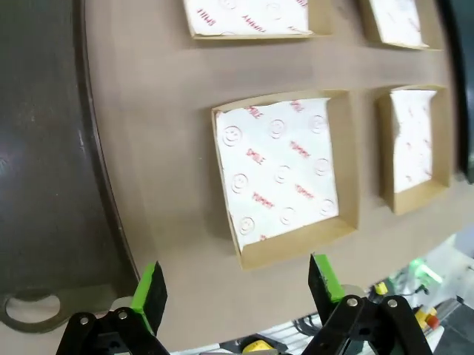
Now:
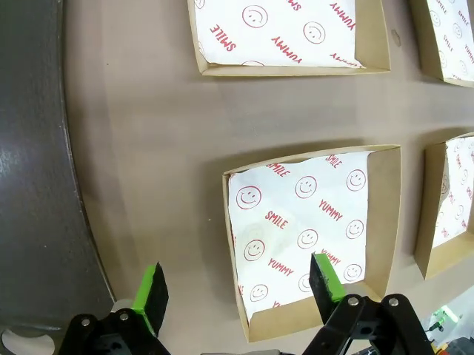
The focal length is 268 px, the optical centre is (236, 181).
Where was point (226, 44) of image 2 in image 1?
[208, 20]
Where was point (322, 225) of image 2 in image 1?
[294, 163]
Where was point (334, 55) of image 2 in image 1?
[291, 27]
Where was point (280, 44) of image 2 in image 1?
[248, 20]
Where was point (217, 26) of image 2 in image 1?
[201, 8]
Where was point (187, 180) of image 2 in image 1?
[181, 125]
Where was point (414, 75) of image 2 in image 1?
[360, 41]
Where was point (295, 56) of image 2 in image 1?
[261, 28]
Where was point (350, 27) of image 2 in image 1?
[303, 6]
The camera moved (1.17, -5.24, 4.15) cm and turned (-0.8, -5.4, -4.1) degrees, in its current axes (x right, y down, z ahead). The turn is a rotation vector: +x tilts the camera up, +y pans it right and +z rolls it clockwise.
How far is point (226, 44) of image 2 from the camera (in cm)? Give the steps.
Match in image 1: (208, 20)
Lens distortion: too large to triangulate
Depth by eye ~ 16.0 cm
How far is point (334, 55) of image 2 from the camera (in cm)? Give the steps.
Match in image 1: (291, 27)
Lens distortion: too large to triangulate
Depth by eye ~ 17.5 cm
